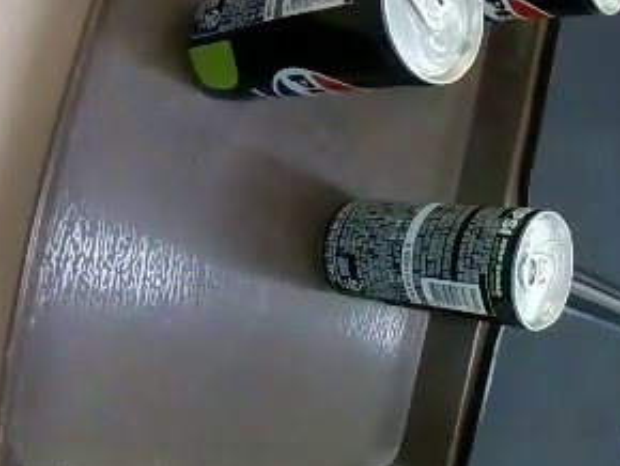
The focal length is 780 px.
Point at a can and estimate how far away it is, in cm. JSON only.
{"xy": [492, 263], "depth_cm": 31.1}
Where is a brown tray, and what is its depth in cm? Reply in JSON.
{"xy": [184, 355], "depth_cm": 33.2}
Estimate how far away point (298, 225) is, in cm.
37.1
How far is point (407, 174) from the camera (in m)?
0.43
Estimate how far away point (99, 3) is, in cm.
26.3
